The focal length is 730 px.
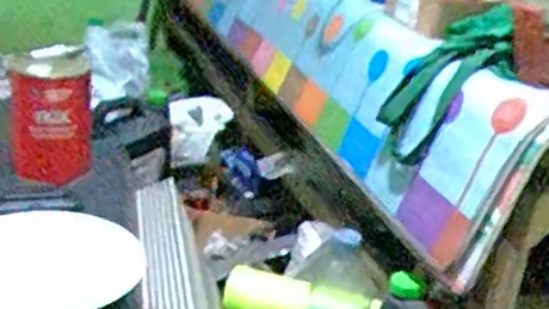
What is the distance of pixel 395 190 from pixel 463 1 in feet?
0.919

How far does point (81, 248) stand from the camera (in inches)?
36.10

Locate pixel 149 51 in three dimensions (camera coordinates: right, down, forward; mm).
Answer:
(-352, -290, 2070)

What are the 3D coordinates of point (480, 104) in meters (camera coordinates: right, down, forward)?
(0.242, -0.059, 0.852)

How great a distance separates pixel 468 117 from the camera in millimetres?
867

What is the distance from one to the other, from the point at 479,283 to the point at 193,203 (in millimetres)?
1010

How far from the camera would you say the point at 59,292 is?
3.122ft

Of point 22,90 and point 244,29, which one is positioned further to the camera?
point 244,29

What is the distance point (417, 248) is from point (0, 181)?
53.5 cm

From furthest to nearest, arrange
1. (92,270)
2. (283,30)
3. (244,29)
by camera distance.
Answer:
1. (244,29)
2. (283,30)
3. (92,270)

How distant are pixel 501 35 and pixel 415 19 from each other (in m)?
0.165

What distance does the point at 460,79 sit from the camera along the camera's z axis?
0.901m

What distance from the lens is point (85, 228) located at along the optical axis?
2.914ft

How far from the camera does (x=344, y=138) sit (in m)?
1.075

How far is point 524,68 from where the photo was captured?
2.917 ft

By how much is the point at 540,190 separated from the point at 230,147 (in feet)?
3.468

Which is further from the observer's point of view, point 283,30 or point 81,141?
point 283,30

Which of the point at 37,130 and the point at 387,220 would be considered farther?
the point at 387,220

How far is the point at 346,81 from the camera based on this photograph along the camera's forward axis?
3.726ft

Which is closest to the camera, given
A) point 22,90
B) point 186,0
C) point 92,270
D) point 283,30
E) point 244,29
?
point 22,90

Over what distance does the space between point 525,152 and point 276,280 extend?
0.481 metres

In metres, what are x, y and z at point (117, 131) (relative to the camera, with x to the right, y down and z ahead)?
(-0.315, -0.045, 1.470)

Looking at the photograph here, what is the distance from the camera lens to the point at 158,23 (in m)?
2.091
